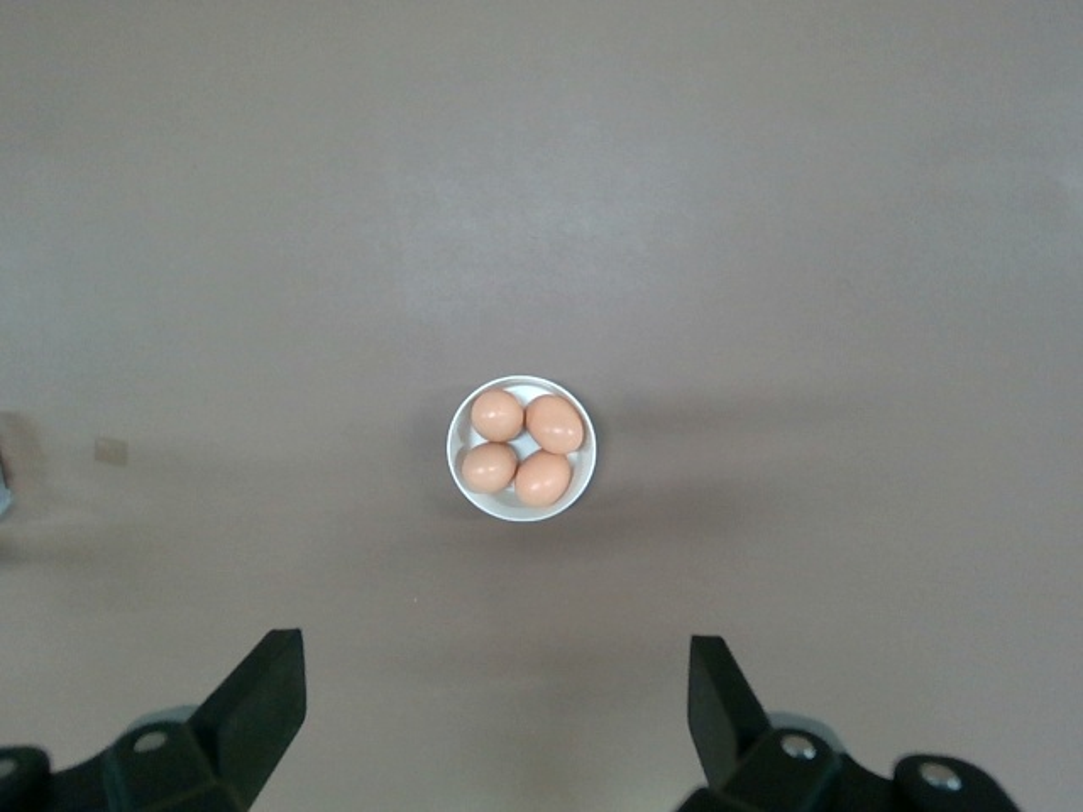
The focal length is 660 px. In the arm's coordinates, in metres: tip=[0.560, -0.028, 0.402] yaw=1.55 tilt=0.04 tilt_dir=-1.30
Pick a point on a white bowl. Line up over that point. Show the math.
White bowl: pixel (528, 388)
Going straight down, the gripper lands at: (544, 426)
Gap right in the picture ≈ -0.014 m
Gap up in the picture ≈ 0.027 m
Picture right, in the arm's axes = (cos(yaw), sin(yaw)) = (cos(1.55), sin(1.55)) = (0.021, 1.000)
Picture up, in the arm's axes = (-sin(yaw), cos(yaw)) = (-1.000, 0.021)
Move = gap right × picture right + gap up × picture up = -0.014 × (0.021, 1.000) + 0.027 × (-1.000, 0.021) = (-0.027, -0.013) m
Target = tip + move = (0.560, -0.028) + (-0.027, -0.013) = (0.533, -0.041) m
Distance to move = √((-0.027)² + (-0.013)²) = 0.030 m
Already lined up (within 0.02 m)? 0.030 ≥ 0.02, so no
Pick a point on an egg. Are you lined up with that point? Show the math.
Egg: pixel (554, 423)
Going straight down, the gripper lands at: (544, 426)
Gap right in the picture ≈ 0.008 m
Gap up in the picture ≈ 0.002 m
Picture right, in the arm's axes = (cos(yaw), sin(yaw)) = (cos(1.55), sin(1.55)) = (0.021, 1.000)
Picture up, in the arm's axes = (-sin(yaw), cos(yaw)) = (-1.000, 0.021)
Move = gap right × picture right + gap up × picture up = 0.008 × (0.021, 1.000) + 0.002 × (-1.000, 0.021) = (-0.002, 0.008) m
Target = tip + move = (0.560, -0.028) + (-0.002, 0.008) = (0.558, -0.020) m
Distance to move = √((-0.002)² + 0.008²) = 0.008 m
Lined up (within 0.02 m)? 0.008 < 0.02, so yes
